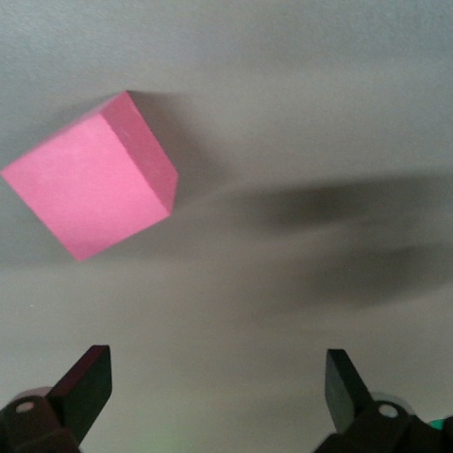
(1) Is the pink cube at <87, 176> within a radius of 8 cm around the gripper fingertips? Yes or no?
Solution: no
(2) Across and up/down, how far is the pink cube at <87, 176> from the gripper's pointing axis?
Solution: left 6.3 cm / up 8.7 cm
